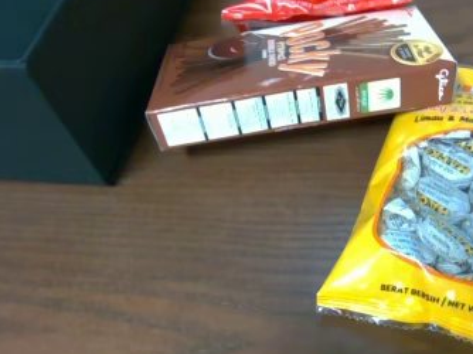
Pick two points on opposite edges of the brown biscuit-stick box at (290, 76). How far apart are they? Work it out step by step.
Physical size ~ 14.2 cm
Opposite edges: (152, 98), (446, 52)
Size in pixels = sqrt((446 - 152)**2 + (98 - 52)**2) = 298 px
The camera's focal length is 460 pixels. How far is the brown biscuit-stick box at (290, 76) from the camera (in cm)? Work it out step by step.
Depth = focal length * physical size / size in pixels = 460 * 14.2 / 298 = 21.9 cm
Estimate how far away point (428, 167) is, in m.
0.205
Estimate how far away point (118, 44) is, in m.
0.236
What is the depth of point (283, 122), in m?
0.225
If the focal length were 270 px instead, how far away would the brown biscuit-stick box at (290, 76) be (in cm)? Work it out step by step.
Depth = focal length * physical size / size in pixels = 270 * 14.2 / 298 = 12.9 cm
